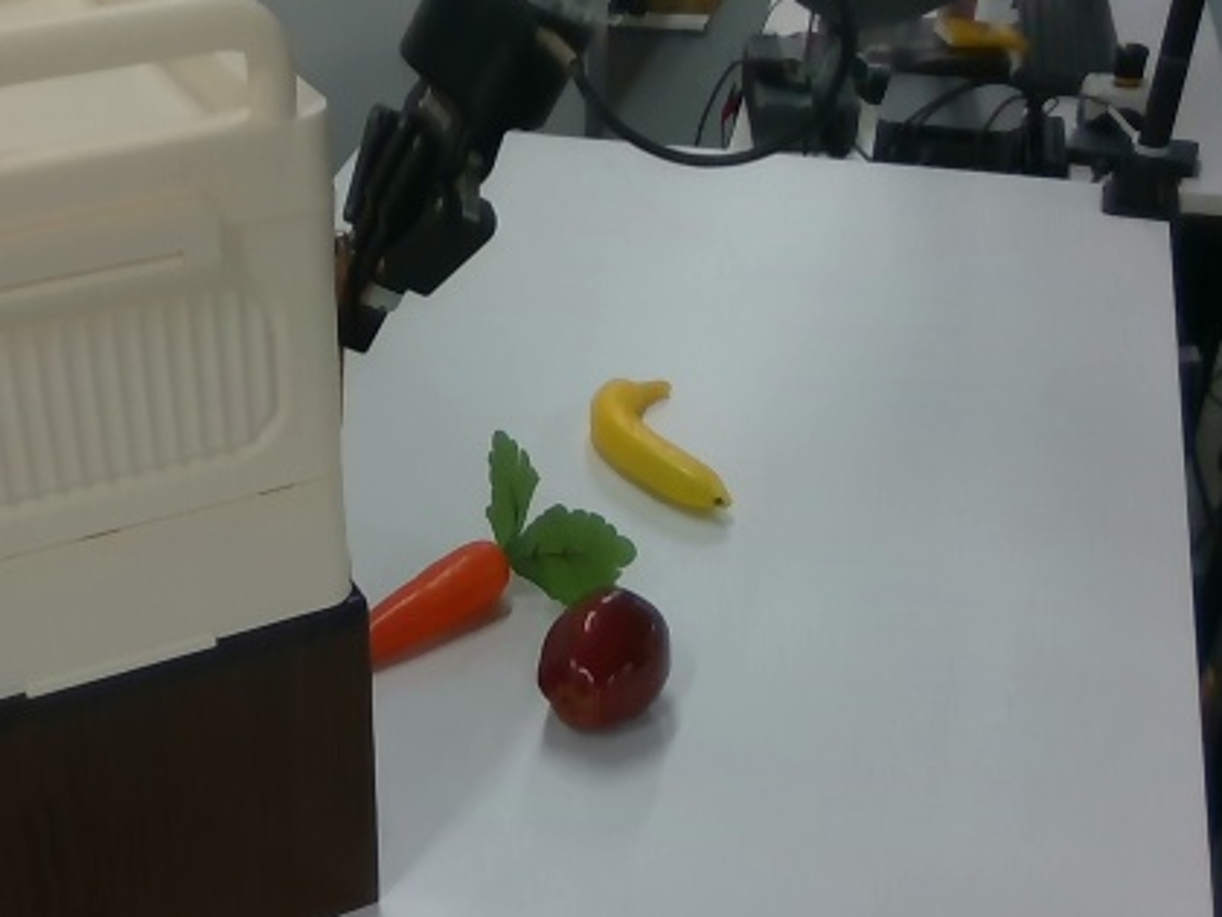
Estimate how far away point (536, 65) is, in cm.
75.6
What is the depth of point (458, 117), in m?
0.77
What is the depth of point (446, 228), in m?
0.77
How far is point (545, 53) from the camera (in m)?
0.75
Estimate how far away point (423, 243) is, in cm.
77.4
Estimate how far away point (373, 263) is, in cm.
80.9
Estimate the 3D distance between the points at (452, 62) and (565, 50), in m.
0.05
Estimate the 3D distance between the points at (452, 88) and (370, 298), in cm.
10.5
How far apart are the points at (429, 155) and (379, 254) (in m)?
0.05
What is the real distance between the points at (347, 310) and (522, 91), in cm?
13.0
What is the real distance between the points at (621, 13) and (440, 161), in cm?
9.8
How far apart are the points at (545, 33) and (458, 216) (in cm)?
8.5
